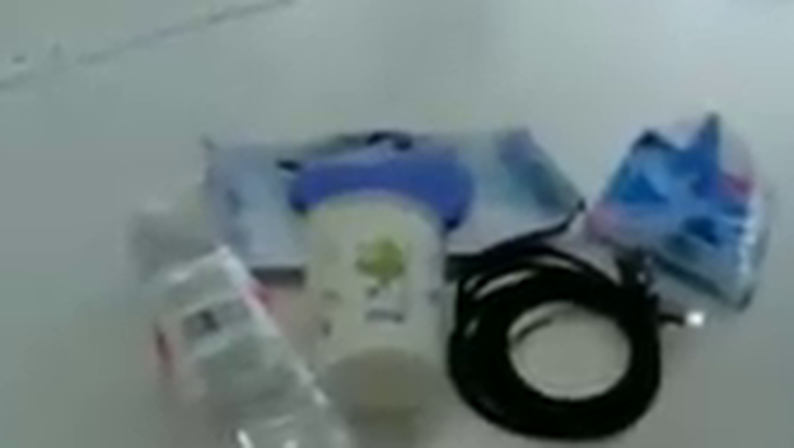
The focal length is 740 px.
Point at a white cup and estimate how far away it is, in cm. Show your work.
Pixel: (372, 239)
Endpoints: (374, 194), (374, 411)
Span in pixels = 411 - 194 = 217 px
Physical span ≈ 9.8 cm
Depth = focal length × physical span / span in pixels = 740 × 9.8 / 217 = 33.4 cm
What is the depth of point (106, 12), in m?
0.64
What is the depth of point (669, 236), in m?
0.41
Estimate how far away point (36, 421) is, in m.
0.30
